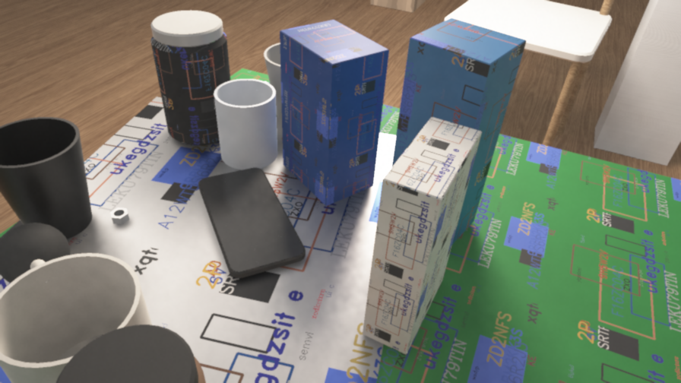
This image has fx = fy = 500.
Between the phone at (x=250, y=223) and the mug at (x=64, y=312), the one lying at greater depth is the phone.
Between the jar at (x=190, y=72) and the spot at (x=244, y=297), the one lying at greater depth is the jar at (x=190, y=72).
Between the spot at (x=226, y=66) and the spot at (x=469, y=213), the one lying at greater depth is the spot at (x=226, y=66).
